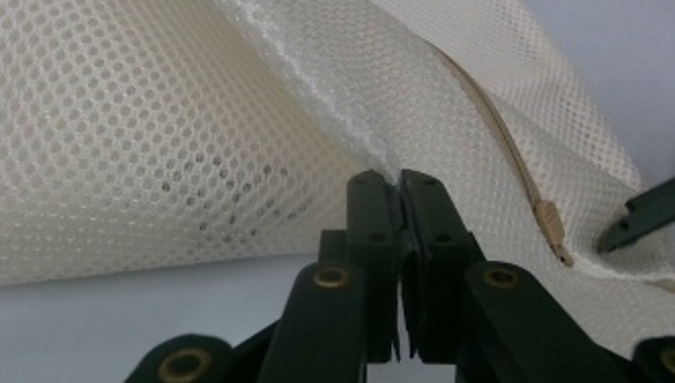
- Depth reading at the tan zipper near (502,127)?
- Its depth is about 6.7 inches.
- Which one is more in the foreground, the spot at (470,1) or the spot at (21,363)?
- The spot at (21,363) is nearer the lens.
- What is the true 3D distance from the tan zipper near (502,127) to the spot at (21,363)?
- roughly 6.9 inches
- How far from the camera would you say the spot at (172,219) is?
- Approximately 5.1 inches.
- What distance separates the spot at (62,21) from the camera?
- About 4.5 inches.
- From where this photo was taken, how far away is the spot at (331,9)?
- The camera is 6.0 inches from the spot at (331,9).
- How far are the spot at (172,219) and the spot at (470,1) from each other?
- About 8.3 inches apart.
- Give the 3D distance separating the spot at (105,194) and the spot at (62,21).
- Somewhere around 1.8 inches.
